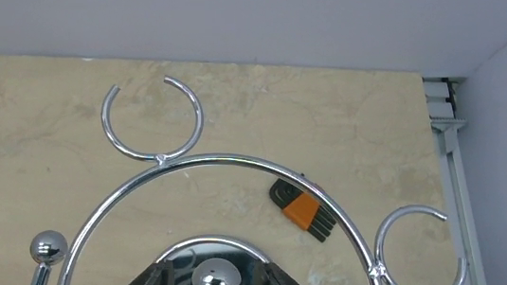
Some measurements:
Is the breadth of the ball knob at pixel [48, 243] smaller than 30 mm? Write 1 for yes and 0 for no. 1
Estimate how far from the lens the ball knob at pixel [48, 243] is. Use millimetres. A rough figure will do. It's about 158 mm away.
